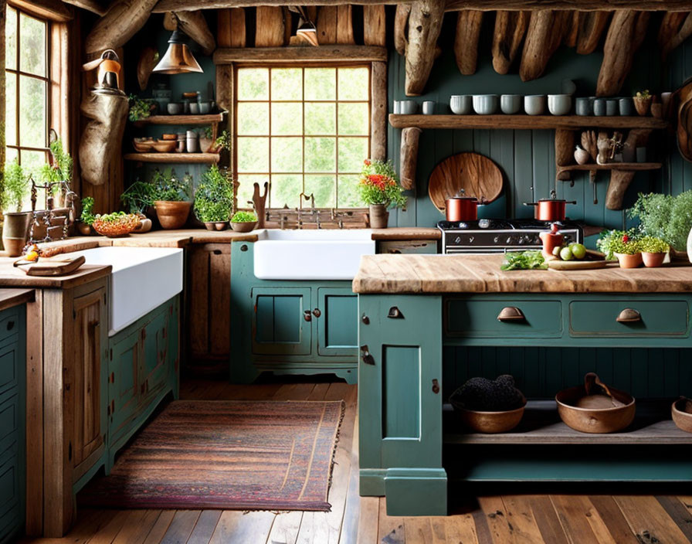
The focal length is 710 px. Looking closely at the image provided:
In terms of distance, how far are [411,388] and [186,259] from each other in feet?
8.27

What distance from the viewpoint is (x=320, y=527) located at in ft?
8.43

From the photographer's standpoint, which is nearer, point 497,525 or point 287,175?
point 497,525

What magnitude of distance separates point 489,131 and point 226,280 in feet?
7.95

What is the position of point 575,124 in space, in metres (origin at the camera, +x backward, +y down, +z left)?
(-5.40, -1.12, -1.74)

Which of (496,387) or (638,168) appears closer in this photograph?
(496,387)

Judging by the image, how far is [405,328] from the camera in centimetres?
267

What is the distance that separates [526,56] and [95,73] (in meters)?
3.16

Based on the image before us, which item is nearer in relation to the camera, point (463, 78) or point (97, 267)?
point (97, 267)

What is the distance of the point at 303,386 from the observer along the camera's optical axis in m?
4.67

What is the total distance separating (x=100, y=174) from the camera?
4988 millimetres

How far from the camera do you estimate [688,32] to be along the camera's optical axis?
203 inches

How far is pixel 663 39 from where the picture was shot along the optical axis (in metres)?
5.45

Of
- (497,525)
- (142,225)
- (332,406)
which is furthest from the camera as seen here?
(142,225)

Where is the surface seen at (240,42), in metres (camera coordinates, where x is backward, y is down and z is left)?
(-5.59, -1.81, 0.83)

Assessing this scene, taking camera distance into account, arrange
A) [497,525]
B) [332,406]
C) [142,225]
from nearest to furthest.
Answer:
[497,525] < [332,406] < [142,225]

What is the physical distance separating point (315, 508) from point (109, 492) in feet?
2.78

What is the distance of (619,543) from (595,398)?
661mm

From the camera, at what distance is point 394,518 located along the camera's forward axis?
8.66ft

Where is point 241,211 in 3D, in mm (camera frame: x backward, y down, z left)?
(-5719, -487, 841)

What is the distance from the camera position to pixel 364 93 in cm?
571

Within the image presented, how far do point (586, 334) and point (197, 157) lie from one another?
12.0ft

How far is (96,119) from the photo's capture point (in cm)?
494
